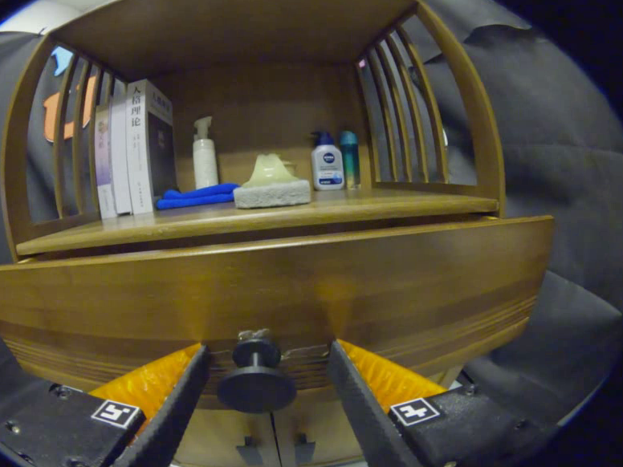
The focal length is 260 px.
Along the viewing direction, how far away is the countertop at (391, 204)?
[1] 8.0 in
[2] 17.3 in
[3] 37.5 in
[4] 81.2 in

[1] 8.0 in

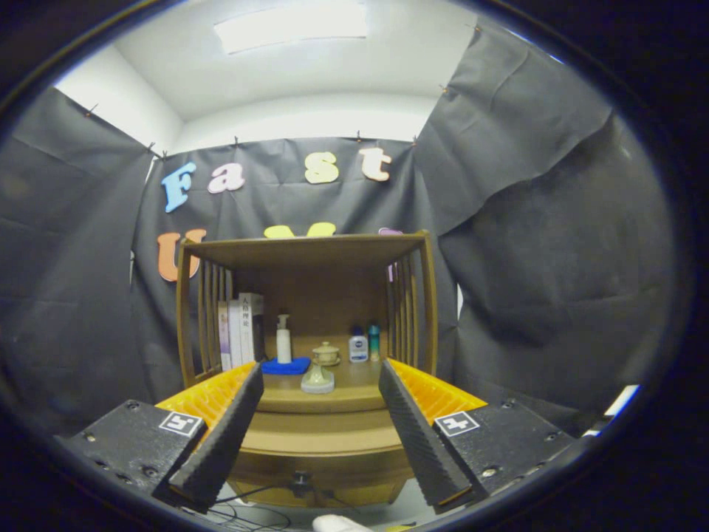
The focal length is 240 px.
Along the viewing direction, how far away is the point at (260, 131)?
[1] 206.3 in
[2] 117.1 in
[3] 363.3 in
[4] 66.5 in

[4] 66.5 in

